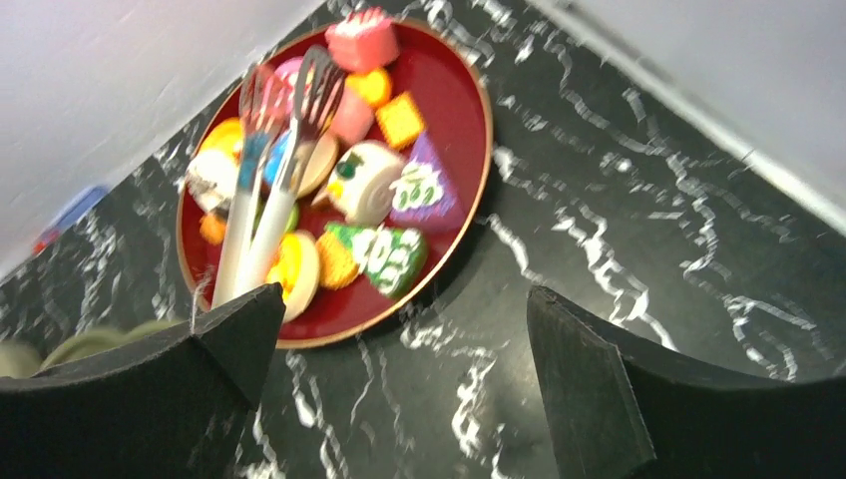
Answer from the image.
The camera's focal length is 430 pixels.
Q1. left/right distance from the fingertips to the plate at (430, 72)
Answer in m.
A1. 0.017 meters to the right.

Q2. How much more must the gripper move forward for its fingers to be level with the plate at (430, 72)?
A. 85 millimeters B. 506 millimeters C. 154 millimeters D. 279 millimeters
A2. D

